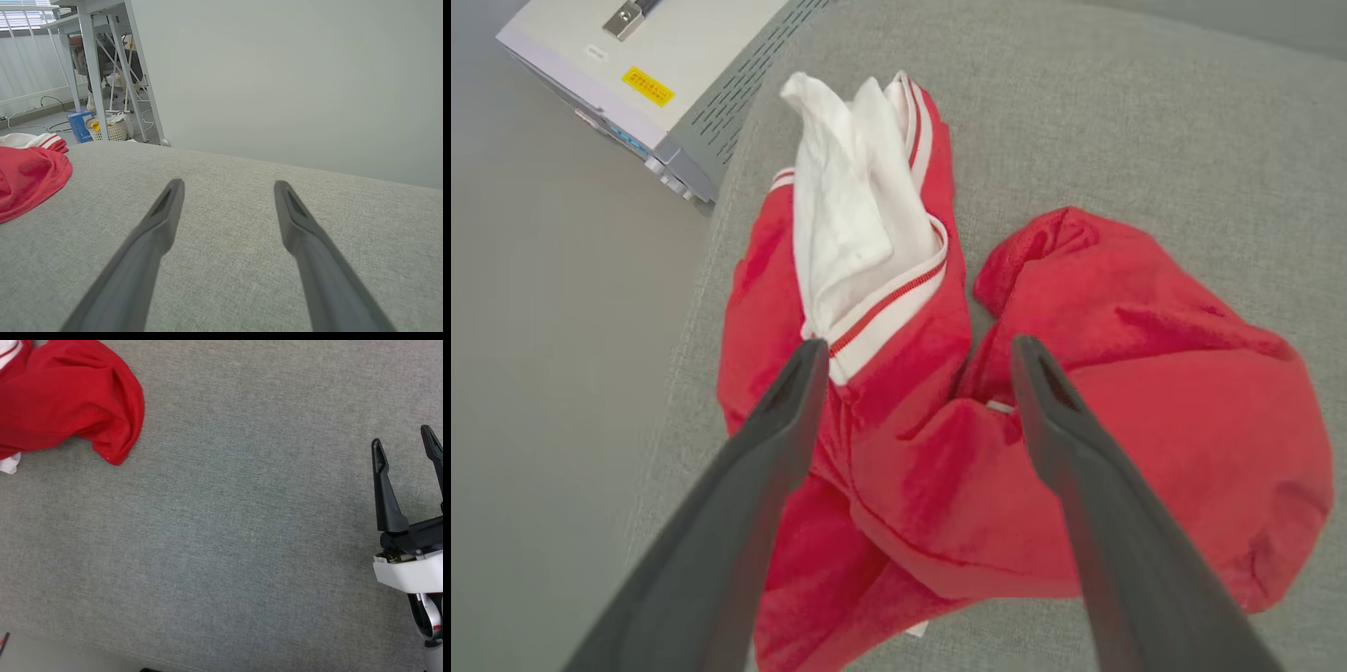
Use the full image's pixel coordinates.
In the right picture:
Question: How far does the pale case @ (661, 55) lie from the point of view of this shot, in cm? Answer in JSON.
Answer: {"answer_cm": 42.8}

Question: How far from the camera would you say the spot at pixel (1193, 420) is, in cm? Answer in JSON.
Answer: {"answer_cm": 13.3}

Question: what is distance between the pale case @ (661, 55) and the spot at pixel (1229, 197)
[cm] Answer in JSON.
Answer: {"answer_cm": 49.2}

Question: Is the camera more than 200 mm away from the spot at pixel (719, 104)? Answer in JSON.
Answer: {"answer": true}

